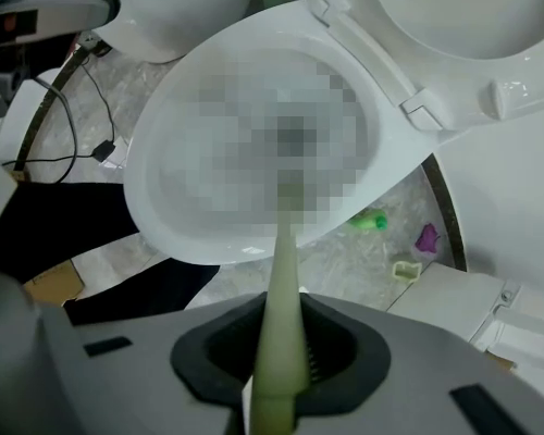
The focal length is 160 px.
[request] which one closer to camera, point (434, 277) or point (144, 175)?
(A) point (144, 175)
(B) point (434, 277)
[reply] A
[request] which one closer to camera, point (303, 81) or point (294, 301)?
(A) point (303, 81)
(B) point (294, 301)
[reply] B
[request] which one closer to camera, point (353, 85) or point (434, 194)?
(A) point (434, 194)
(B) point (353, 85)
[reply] B
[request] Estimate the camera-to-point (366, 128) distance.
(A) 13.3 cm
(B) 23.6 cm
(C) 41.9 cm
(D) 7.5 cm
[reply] B
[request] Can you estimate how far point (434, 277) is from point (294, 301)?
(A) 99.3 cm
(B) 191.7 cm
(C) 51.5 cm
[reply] A
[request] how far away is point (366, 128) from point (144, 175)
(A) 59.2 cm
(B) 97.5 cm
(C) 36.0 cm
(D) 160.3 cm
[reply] C
